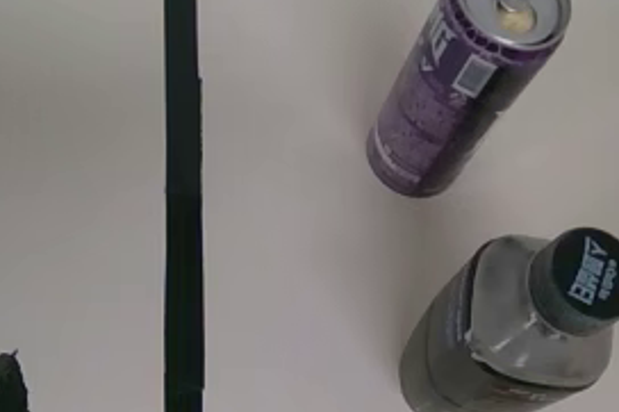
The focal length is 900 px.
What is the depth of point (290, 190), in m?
0.497
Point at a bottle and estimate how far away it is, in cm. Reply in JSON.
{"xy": [515, 338], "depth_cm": 36.3}
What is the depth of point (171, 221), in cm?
47.2
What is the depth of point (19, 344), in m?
0.432
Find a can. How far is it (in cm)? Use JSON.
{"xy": [504, 7], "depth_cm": 38.7}
